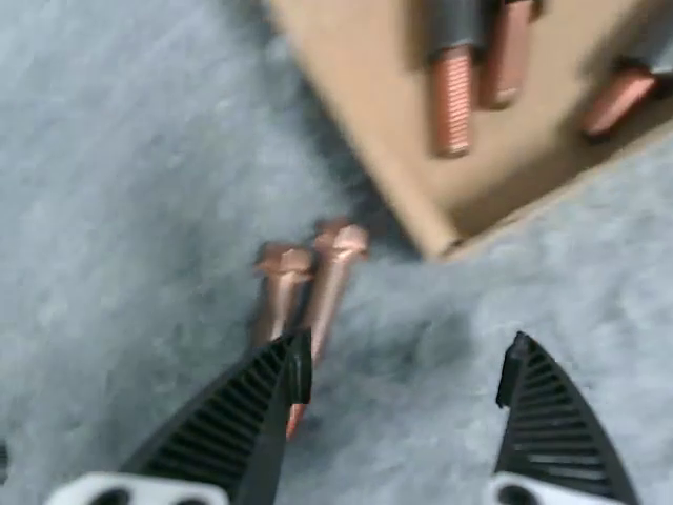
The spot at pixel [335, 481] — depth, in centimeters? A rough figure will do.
15
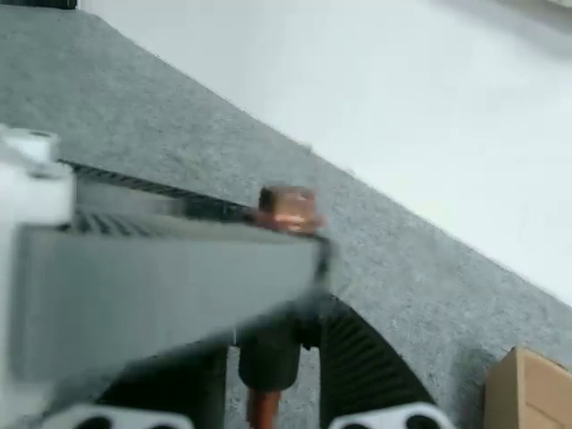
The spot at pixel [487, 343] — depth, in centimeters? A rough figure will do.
33
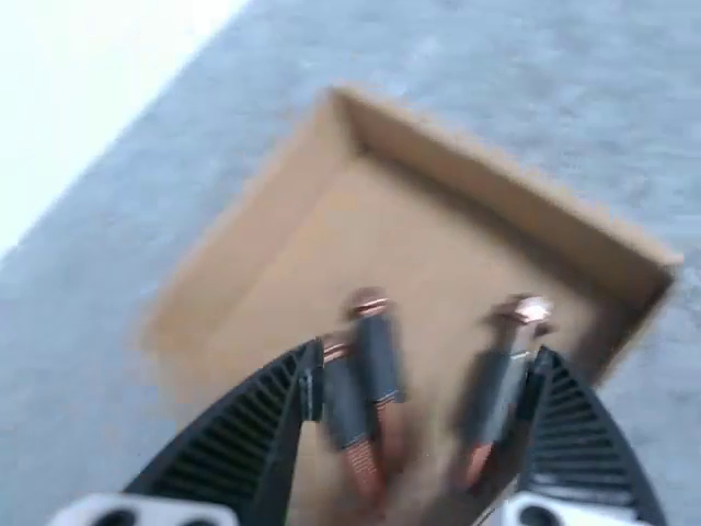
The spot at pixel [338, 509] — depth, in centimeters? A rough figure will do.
19
